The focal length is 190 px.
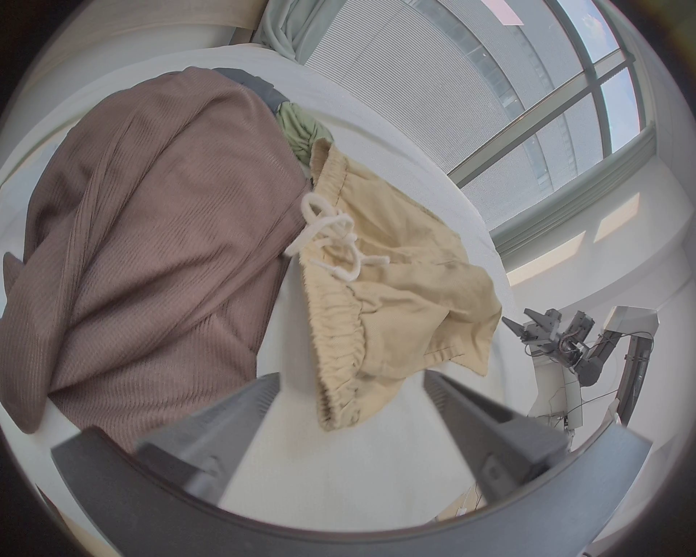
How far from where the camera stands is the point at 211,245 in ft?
0.345

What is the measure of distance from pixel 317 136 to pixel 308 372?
298mm

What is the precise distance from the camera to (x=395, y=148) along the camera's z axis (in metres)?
0.534

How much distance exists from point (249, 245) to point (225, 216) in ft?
0.091

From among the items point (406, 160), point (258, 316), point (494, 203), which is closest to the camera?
point (258, 316)

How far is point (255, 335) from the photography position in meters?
0.122

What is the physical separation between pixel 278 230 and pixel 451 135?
4.938 feet

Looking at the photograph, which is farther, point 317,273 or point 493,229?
point 493,229

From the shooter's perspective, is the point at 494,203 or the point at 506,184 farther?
the point at 494,203

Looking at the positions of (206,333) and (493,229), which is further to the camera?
(493,229)

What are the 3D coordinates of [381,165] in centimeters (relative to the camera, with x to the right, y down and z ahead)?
(7.9, -26.3, 39.1)

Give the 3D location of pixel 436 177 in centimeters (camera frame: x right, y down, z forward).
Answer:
(40.7, -46.3, 74.2)

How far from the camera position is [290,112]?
20.8 centimetres

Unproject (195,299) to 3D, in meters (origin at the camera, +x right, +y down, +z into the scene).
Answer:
(-0.092, 0.013, 0.094)

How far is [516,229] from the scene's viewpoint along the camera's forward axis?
1361mm

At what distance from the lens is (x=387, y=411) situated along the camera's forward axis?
0.160 metres

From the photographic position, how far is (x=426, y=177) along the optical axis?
59.9cm

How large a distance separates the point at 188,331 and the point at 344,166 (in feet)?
0.756

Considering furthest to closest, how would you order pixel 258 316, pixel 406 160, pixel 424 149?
pixel 424 149, pixel 406 160, pixel 258 316

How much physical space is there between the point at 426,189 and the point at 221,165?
1.900 feet

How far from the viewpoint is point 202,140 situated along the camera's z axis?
10.5 cm

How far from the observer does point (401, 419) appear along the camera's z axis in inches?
6.47

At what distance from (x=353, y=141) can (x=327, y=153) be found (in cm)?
19.8
